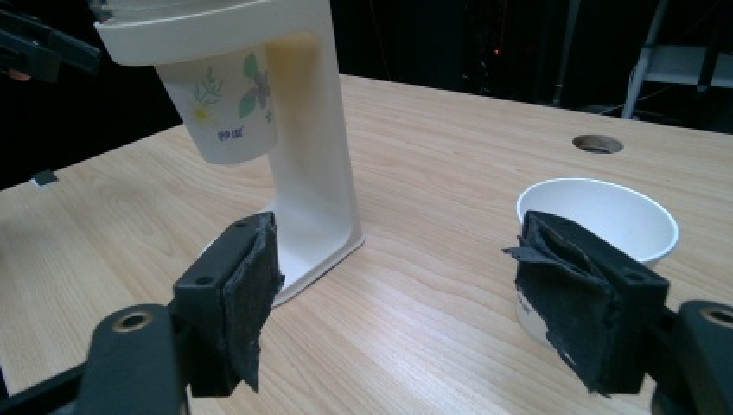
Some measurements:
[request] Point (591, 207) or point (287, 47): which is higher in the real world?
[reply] point (287, 47)
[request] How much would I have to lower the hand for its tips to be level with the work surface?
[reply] approximately 5.2 inches
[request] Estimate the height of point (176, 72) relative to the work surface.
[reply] approximately 6.3 inches
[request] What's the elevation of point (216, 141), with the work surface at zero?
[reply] approximately 4.6 inches
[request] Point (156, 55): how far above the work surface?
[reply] approximately 6.8 inches
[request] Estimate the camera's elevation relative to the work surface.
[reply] approximately 8.0 inches
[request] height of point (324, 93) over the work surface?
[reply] approximately 5.1 inches
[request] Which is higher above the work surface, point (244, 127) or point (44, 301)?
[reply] point (244, 127)
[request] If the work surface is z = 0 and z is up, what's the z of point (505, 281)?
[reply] approximately 0.0 inches
